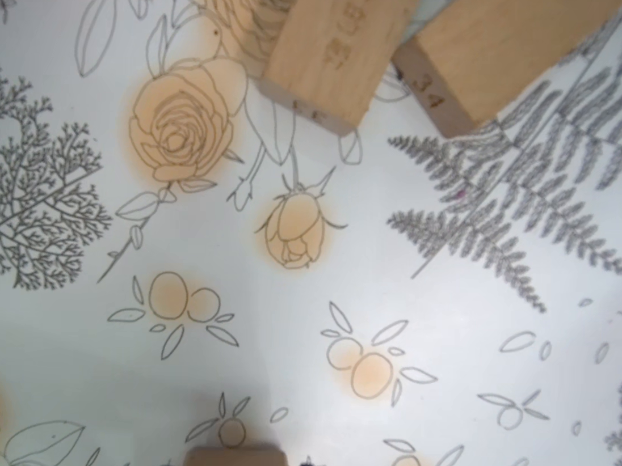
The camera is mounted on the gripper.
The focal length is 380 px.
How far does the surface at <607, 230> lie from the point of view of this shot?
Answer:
12.1 centimetres.
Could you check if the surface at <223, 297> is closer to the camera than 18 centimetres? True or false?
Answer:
True.
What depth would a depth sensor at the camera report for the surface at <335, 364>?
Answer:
11.0 centimetres.
